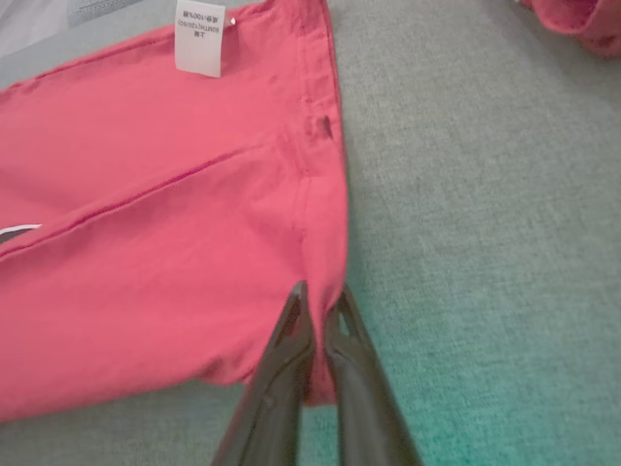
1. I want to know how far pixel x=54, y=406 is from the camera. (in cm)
Approx. 11.9 cm
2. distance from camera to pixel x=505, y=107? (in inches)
Approx. 6.1 in
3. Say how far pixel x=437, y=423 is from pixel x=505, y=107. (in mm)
Approx. 129 mm
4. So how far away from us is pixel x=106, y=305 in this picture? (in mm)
Approx. 135 mm
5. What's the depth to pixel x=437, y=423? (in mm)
Approx. 105 mm
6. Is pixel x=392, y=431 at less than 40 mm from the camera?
No
